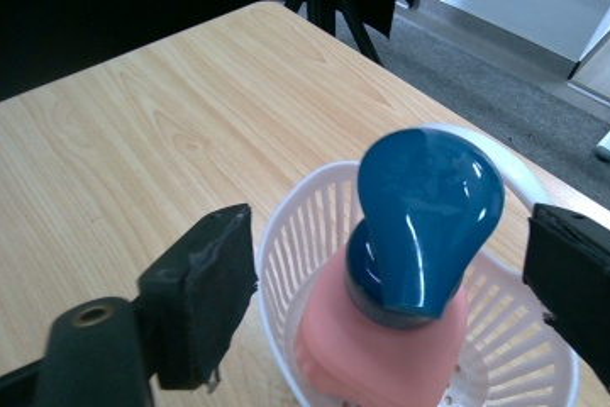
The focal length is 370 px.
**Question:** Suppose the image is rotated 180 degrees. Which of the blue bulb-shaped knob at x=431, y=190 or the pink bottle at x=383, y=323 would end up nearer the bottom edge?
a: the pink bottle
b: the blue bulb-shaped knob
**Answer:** b: the blue bulb-shaped knob

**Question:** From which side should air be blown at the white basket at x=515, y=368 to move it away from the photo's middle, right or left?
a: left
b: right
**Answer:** a: left

